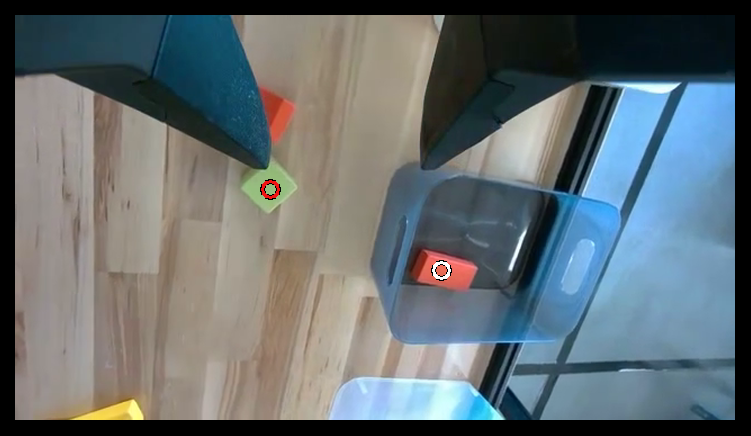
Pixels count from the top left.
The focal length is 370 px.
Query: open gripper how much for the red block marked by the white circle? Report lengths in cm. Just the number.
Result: 3.3
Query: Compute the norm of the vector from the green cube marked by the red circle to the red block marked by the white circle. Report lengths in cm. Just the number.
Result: 18.5
